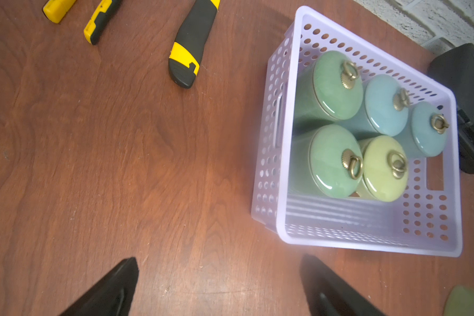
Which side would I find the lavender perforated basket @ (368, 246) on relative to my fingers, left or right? Looks like right.
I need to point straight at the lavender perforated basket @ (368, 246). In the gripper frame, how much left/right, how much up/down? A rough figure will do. It's 170 millimeters to the right and 87 millimeters down in the gripper's frame.
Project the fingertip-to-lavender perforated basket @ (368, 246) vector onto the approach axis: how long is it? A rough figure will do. Roughly 78 millimeters ahead of the tips.
